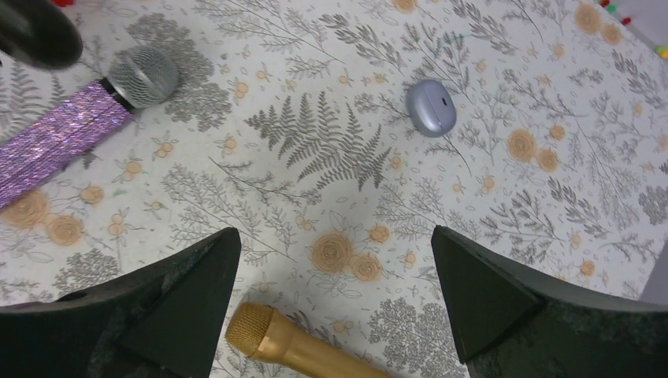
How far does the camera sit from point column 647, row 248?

44.0 cm

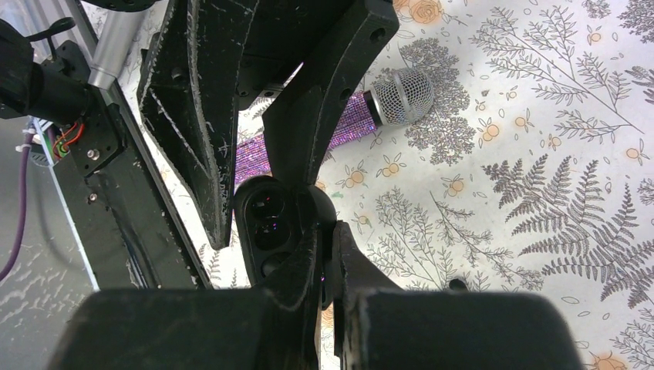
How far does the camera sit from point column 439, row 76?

32.5 cm

